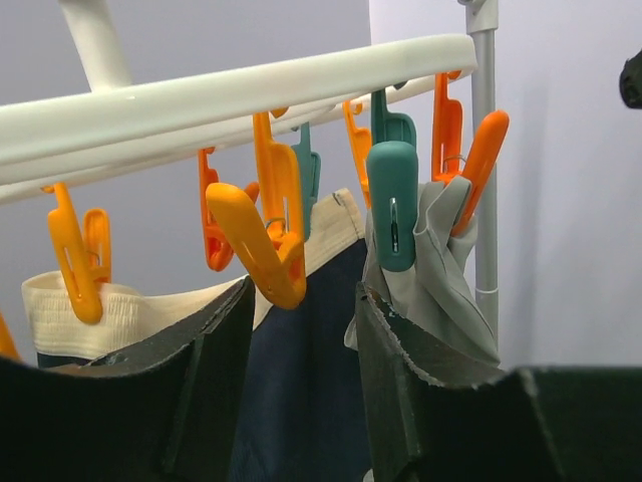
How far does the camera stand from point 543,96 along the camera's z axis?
18.73 inches

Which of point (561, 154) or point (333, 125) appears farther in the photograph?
point (333, 125)

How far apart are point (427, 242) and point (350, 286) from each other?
0.356 feet

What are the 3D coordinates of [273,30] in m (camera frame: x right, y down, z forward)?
(-0.062, -0.287, 0.527)

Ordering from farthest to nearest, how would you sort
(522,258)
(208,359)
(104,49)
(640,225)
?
(522,258) → (640,225) → (104,49) → (208,359)

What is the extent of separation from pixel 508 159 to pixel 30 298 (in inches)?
21.00

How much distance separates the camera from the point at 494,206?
1.270 ft

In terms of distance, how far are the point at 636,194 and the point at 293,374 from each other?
17.75 inches

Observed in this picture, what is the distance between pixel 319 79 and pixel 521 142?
47.9cm

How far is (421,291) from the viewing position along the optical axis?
6.29 inches

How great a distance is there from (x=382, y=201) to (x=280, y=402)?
15.6 centimetres

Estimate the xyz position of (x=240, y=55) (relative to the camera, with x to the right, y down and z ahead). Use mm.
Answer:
(-104, -246, 512)

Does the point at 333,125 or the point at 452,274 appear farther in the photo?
the point at 333,125

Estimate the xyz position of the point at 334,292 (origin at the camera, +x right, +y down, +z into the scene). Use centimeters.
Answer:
(0.9, 3.1, 24.5)

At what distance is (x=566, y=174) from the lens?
0.483m

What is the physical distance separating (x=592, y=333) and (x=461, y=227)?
471mm

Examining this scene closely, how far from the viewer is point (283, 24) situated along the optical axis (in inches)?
20.96

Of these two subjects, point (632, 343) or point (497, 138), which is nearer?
point (497, 138)

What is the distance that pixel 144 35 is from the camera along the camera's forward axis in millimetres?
452

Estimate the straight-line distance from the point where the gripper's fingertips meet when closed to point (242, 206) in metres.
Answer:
0.051

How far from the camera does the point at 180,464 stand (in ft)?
0.246

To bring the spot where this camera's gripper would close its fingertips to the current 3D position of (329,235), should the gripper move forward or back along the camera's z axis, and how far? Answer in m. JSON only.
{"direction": "forward", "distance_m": 0.100}

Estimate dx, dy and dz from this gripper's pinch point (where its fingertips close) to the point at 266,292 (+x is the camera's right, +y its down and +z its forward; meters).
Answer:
(-0.013, -0.001, -0.012)

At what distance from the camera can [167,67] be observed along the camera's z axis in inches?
18.47

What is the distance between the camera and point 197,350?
0.083 m

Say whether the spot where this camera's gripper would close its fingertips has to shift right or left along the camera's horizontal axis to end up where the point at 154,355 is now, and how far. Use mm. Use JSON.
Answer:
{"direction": "left", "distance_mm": 26}

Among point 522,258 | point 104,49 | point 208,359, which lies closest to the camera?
point 208,359
